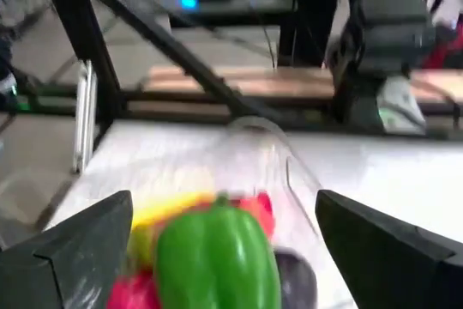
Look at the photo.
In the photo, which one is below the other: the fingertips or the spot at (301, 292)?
The spot at (301, 292).
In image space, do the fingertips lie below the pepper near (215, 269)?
No.
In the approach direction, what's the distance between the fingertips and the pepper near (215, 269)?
0.013m.
